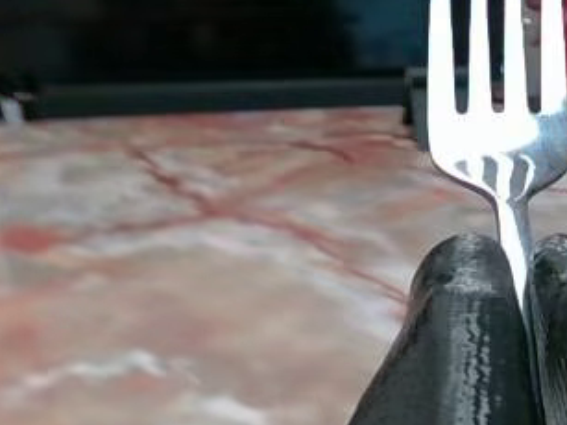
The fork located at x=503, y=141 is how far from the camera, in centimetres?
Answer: 12.1 cm
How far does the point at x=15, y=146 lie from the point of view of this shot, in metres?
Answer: 0.782 m
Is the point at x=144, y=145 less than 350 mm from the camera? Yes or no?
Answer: no
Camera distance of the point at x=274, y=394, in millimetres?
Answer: 302 mm
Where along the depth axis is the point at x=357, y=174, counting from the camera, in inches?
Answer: 23.5 in
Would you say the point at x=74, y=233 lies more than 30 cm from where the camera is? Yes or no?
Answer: yes
